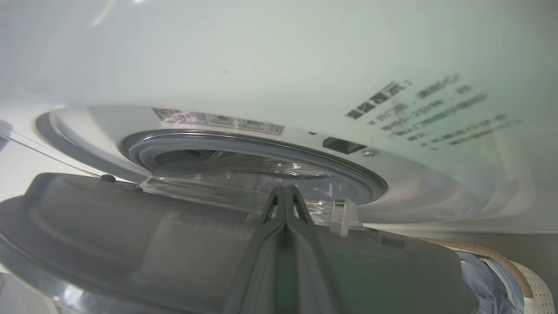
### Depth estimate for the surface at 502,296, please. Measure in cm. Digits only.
30

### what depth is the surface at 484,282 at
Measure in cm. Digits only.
32

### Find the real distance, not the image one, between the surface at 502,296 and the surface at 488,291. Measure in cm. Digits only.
2

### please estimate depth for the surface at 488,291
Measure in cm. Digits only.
31

